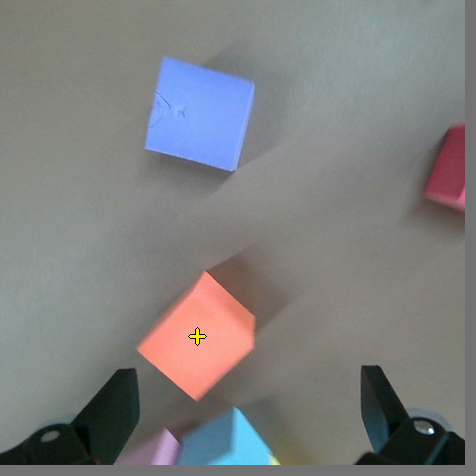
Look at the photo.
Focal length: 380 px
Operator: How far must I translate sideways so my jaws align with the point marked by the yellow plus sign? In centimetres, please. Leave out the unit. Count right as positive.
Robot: -4.4
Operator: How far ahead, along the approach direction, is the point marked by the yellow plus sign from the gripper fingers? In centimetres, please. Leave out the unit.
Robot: 11.1
